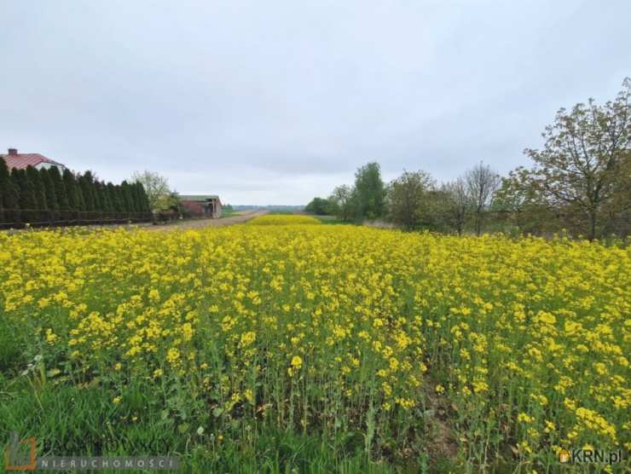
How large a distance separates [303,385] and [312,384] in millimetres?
436

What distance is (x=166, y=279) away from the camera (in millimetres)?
4008

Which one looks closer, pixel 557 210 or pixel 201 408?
pixel 201 408

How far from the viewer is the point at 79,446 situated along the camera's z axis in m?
2.26

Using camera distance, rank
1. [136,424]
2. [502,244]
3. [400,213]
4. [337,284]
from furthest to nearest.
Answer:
[400,213] > [502,244] > [337,284] > [136,424]

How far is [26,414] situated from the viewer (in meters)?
2.43

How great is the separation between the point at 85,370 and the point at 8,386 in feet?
2.17

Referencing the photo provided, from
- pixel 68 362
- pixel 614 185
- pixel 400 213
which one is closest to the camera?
pixel 68 362

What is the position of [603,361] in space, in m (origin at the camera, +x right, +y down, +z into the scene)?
(3.36, 1.46, 3.06)

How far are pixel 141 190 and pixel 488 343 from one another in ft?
159

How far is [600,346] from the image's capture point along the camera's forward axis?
2.59 meters

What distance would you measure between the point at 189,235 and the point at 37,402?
19.8 feet

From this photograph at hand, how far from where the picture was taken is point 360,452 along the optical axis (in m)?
2.26

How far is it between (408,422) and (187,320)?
299 centimetres

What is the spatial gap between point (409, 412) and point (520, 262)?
5144 mm

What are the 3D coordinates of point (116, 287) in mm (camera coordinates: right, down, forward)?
(-3172, 808, 4176)

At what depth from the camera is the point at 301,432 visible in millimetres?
2740

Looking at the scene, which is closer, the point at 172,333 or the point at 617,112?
the point at 172,333

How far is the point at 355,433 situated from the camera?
103 inches

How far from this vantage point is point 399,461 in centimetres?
248

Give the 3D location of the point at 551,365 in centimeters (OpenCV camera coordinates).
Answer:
(227, 123, 252)

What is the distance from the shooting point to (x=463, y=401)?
2.68 metres

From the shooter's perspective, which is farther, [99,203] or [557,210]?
[99,203]
